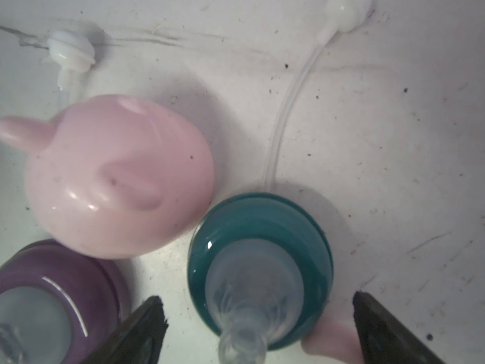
Along the hand's own axes, what displacement gets it to the teal nipple collar? Right by 1 millimeter; up by 21 millimeters; forward by 3 millimeters
Work out where to send the fingers, relative to themselves, to reach the pink eared cap. Left by 44 millimeters; up by 55 millimeters; back by 0 millimeters
